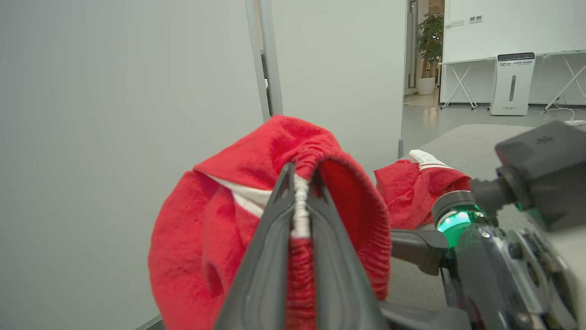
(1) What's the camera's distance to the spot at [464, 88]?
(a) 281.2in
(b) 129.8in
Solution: b
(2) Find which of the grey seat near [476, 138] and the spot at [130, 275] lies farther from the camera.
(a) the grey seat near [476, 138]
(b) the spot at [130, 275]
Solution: a
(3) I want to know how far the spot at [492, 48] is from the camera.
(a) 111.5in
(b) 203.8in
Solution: a
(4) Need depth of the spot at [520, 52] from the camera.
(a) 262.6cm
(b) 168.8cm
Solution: a
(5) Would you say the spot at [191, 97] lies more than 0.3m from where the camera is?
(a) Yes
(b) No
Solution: a
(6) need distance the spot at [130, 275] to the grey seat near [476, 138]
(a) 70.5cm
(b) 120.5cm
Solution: b
